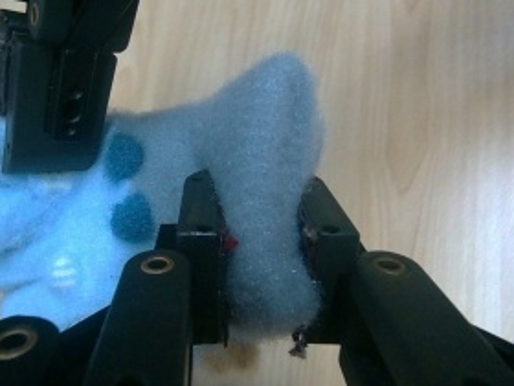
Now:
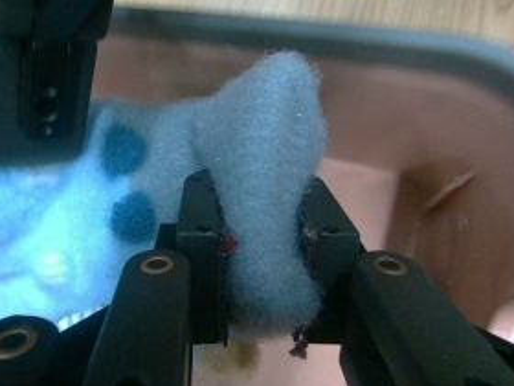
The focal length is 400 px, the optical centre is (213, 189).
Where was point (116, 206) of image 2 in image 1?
moved
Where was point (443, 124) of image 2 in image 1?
out of view
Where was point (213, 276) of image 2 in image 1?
on the gripper
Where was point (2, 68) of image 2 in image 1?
moved
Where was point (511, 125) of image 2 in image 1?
out of view
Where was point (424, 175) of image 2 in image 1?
out of view
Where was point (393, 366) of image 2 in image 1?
on the gripper
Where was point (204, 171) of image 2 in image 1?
moved
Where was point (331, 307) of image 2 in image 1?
on the gripper
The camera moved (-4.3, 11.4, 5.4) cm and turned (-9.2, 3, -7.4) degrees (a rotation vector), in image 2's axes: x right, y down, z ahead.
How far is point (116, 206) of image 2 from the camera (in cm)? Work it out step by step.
Match in image 1: it moved, so can't triangulate
Estimated depth: about 9.6 cm
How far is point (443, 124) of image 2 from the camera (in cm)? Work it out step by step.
Match in image 1: out of view, so can't triangulate
Estimated depth: about 11.7 cm
